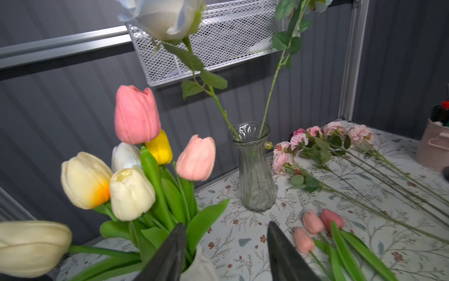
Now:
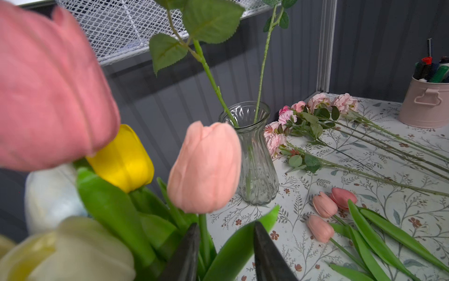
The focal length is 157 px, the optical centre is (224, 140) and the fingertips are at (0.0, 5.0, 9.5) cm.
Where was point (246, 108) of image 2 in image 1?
[253, 126]
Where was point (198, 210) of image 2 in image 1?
[185, 176]
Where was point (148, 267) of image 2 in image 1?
[160, 202]
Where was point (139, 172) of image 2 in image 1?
[164, 156]
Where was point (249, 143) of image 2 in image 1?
[251, 156]
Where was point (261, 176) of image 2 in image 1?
[263, 188]
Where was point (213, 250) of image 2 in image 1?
[196, 211]
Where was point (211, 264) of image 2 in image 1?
[194, 217]
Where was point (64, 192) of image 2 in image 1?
[129, 158]
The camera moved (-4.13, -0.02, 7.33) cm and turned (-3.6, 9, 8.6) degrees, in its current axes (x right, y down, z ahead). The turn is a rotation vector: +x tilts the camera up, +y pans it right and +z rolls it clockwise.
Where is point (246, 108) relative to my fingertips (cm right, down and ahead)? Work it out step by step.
Match in image 1: (253, 126)
Lens distortion: small
Corrected for the turn = (253, 126) rotated by (3.6, -9, -8.6) degrees = (225, 114)
Disparity in x = 225 - 246 = -21 px
Pixels from centre = 225 - 224 = 1 px
Depth = (focal length · move right - pixels from centre · move ahead) / disparity = (157 · (-4.13) - 1 · 7.33) / (-21) = (-648.41 - 7.33) / (-21) = -655.74 / (-21) = 31.2 cm
Right of the camera ≈ 4.3 cm
Down from the camera ≈ -5.9 cm
Offset = (right, down, depth) - fingertips = (4.3, -5.9, 31.2) - (0.0, 5.0, 9.5) = (4.3, -10.9, 21.7) cm
Would the fingertips close on that exact spot? no
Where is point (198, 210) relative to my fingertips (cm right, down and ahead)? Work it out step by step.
Match in image 1: (185, 176)
Lens distortion: small
Corrected for the turn = (185, 176) rotated by (3.6, -9, -8.6) degrees = (164, 175)
Disparity in y = 175 - 210 = -35 px
Pixels from centre = 175 - 140 = 35 px
Depth = (focal length · move down - pixels from centre · move ahead) / disparity = (157 · (-0.02) - 35 · 7.33) / (-35) = (-3.14 - 256.55) / (-35) = -259.69 / (-35) = 7.4 cm
Right of the camera ≈ -1.2 cm
Down from the camera ≈ 3.1 cm
Offset = (right, down, depth) - fingertips = (-1.2, 3.1, 7.4) - (0.0, 5.0, 9.5) = (-1.2, -1.9, -2.1) cm
Would the fingertips close on that exact spot? no
